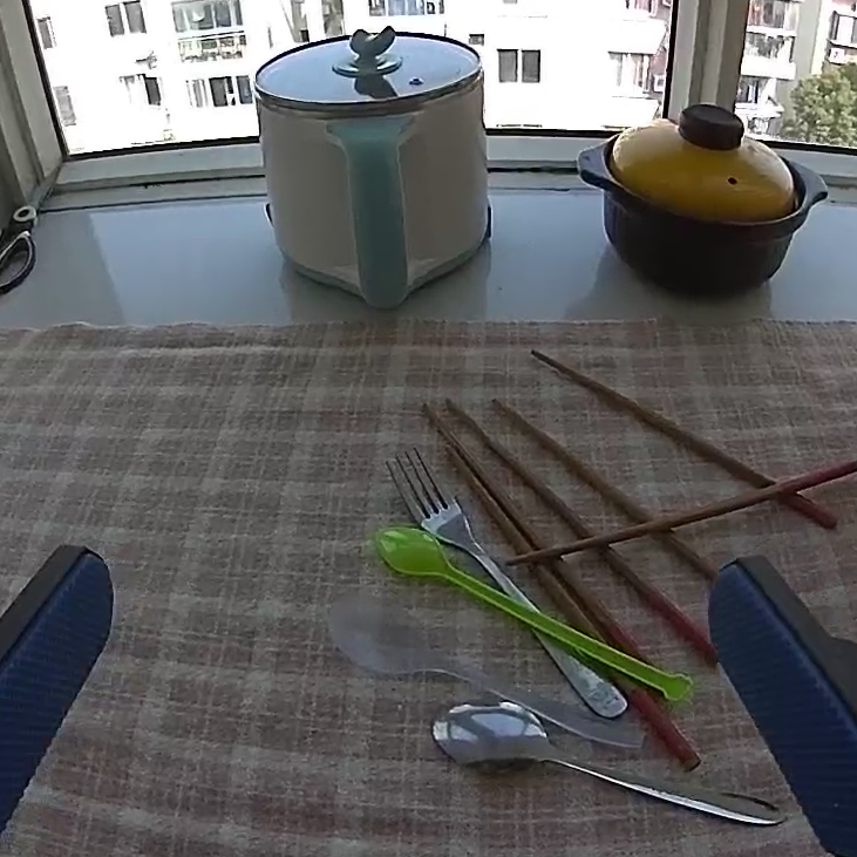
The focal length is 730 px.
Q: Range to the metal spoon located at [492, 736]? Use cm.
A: approximately 28.1 centimetres
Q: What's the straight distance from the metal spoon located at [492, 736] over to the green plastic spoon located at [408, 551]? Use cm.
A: approximately 10.5 centimetres
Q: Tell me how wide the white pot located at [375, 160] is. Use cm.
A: approximately 15.7 centimetres
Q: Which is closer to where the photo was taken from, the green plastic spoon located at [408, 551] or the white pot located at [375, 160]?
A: the green plastic spoon
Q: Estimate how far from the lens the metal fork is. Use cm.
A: approximately 39.2 centimetres
